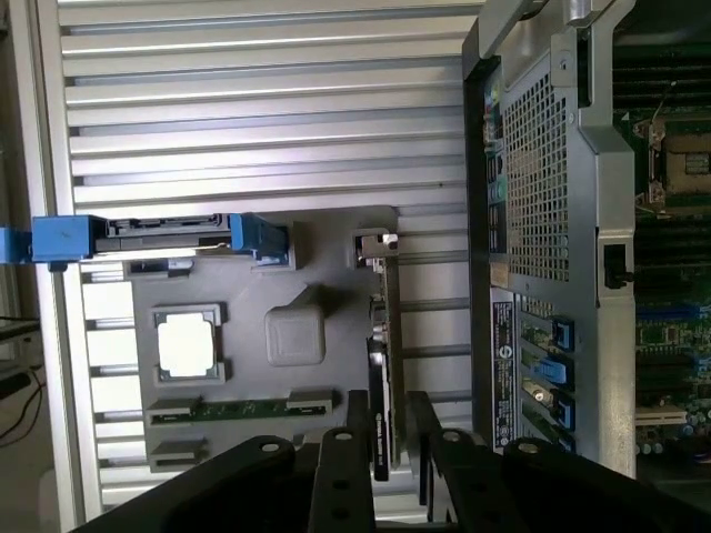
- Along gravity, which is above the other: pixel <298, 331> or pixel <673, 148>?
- Pixel <298, 331>.
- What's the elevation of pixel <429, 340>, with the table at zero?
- 0 mm.
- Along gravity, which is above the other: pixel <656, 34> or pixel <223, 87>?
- Pixel <656, 34>.
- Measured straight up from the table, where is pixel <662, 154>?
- 25 mm.
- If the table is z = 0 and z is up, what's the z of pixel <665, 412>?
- 33 mm.
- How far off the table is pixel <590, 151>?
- 167 mm.
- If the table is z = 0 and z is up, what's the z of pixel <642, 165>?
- 23 mm.
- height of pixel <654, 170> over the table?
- 24 mm.
